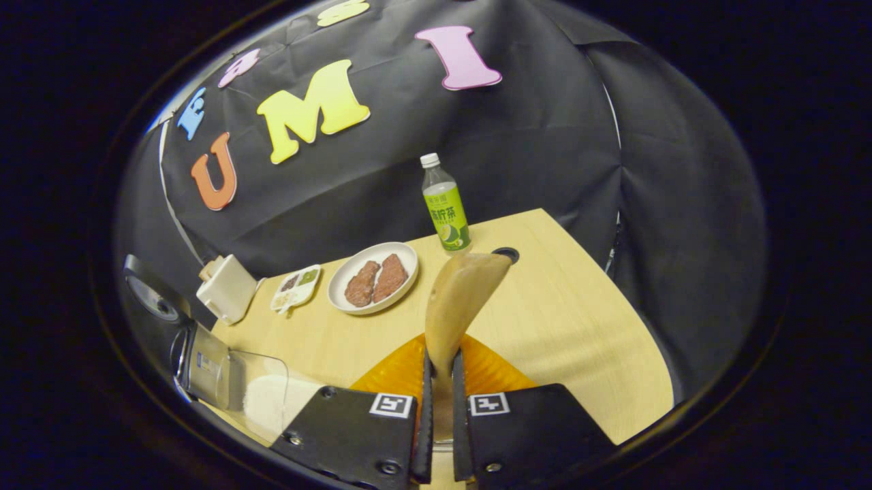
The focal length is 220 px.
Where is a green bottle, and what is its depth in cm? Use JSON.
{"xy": [444, 204], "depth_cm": 35.4}
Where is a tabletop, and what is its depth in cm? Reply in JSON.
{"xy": [565, 320], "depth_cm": 23.1}
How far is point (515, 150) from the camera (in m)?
0.530
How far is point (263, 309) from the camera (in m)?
0.458
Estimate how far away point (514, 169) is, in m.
0.561
